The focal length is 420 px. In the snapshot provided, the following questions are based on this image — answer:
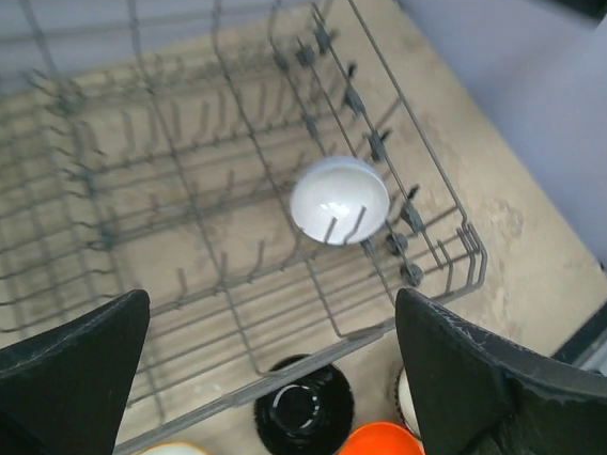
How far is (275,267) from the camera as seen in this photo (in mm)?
553

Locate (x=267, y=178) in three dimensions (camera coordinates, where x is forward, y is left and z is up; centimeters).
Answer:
(59.5, 5.2, 6.9)

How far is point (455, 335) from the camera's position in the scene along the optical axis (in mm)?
98

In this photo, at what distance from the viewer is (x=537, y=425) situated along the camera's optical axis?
0.065 meters

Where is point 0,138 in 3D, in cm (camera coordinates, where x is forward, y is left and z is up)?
(51.4, 38.5, 11.3)

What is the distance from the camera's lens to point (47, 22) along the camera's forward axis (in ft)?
1.623

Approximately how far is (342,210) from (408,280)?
6.04 inches

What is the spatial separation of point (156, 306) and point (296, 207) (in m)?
0.208

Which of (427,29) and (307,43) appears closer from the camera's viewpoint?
(307,43)

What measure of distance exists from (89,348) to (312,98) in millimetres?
616

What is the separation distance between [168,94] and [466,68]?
22.04 inches

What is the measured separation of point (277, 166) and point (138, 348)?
1.605ft

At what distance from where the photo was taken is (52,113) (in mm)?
543

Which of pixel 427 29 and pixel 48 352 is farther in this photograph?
pixel 427 29

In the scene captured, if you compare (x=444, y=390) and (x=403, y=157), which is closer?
(x=444, y=390)

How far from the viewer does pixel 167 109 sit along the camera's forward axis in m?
0.591

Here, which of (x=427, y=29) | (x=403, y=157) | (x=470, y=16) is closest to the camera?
(x=403, y=157)

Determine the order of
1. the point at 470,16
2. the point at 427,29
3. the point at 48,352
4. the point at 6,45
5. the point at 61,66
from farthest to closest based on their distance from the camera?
the point at 427,29
the point at 470,16
the point at 61,66
the point at 6,45
the point at 48,352

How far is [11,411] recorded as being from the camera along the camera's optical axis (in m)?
0.073

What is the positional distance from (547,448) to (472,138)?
741mm

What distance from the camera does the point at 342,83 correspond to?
2.284 ft

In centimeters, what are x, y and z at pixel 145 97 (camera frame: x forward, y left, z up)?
(58.9, 22.6, 18.6)

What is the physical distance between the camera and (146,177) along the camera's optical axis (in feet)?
1.799
